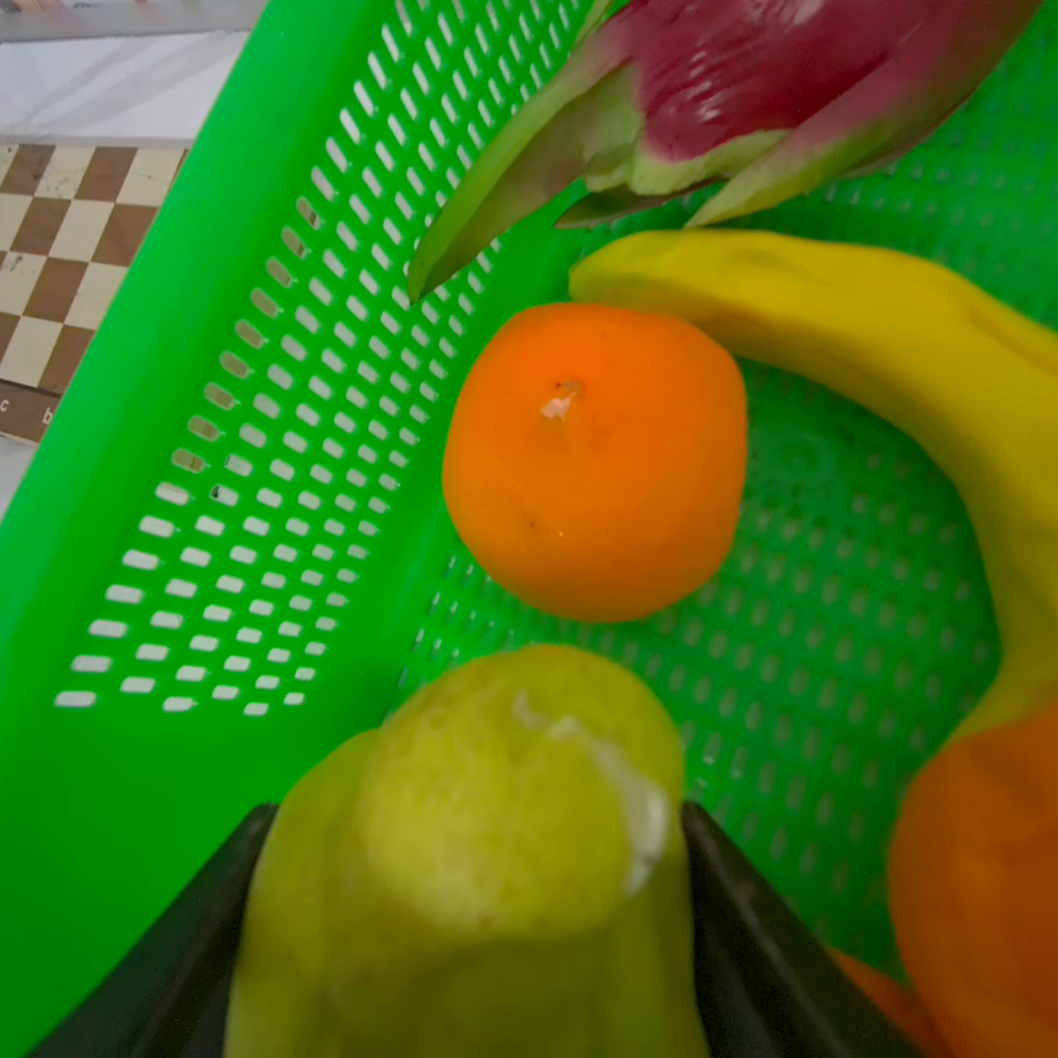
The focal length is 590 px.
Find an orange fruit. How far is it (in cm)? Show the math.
Pixel: (594, 450)
Opposite edges: (448, 438), (742, 489)
Apparent size = √((742 - 448)² + (489 - 438)²) = 298 px
True size ≈ 6.5 cm
Distance from the camera = focal length × true size / apparent size = 590 × 6.5 / 298 = 12.9 cm
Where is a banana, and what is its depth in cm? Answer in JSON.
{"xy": [1047, 443], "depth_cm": 12.0}
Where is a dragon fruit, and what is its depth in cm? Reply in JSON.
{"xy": [771, 97], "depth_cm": 13.1}
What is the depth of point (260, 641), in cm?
15.4
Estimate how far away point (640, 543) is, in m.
0.12
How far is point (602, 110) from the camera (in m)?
0.14
